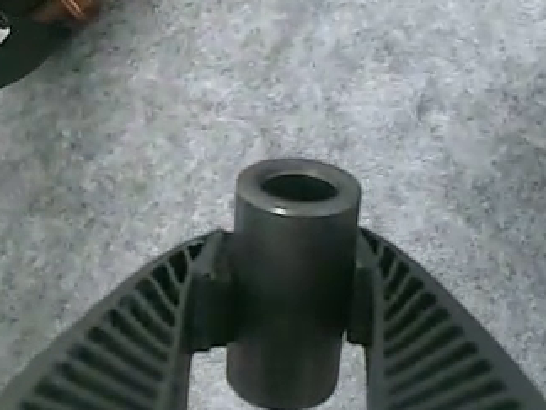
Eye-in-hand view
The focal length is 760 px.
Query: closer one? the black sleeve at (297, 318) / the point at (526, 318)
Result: The black sleeve at (297, 318)
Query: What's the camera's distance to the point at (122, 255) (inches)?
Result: Roughly 10.4 inches
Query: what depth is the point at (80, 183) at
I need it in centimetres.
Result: Roughly 28.0 centimetres
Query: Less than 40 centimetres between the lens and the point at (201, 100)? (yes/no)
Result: Yes
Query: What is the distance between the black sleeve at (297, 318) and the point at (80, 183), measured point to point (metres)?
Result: Roughly 0.176 metres
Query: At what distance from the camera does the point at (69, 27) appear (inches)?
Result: Roughly 12.1 inches
